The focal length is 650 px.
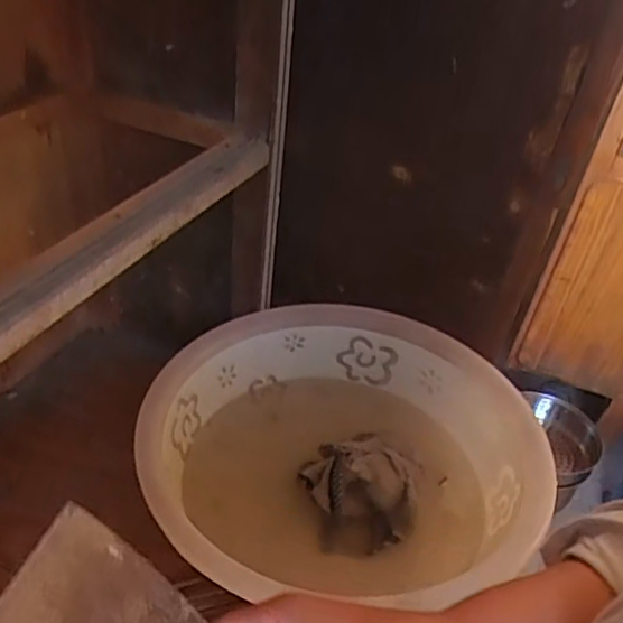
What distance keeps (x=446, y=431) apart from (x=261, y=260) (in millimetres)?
281

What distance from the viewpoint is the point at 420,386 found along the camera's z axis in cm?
74.1

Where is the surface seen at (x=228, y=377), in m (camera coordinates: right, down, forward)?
(-0.093, 0.074, 0.708)

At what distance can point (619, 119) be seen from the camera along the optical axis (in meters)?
1.383

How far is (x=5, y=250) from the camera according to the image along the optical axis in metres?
0.706

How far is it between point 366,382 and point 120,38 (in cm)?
44.7

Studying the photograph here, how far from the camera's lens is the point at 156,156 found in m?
0.714

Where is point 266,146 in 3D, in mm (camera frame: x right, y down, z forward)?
(-43, -154, 626)

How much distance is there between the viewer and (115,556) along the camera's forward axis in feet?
0.915

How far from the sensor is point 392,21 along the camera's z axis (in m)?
0.704

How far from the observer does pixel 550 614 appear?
29.9cm

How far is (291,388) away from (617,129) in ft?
3.402

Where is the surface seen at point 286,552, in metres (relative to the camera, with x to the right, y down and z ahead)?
(-0.025, 0.240, 0.621)

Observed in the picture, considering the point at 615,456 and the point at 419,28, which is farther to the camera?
the point at 615,456

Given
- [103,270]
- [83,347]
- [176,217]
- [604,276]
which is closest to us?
[103,270]

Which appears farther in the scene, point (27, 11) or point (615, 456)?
point (615, 456)

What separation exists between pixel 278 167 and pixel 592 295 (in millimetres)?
1319

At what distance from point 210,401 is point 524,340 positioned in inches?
55.74

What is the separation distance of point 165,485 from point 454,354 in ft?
1.124

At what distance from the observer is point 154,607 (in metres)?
0.269

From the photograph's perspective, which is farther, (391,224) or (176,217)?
(391,224)

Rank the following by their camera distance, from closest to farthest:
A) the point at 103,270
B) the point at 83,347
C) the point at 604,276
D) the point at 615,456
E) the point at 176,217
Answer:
the point at 103,270 → the point at 176,217 → the point at 83,347 → the point at 604,276 → the point at 615,456

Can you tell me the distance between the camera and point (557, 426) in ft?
6.221
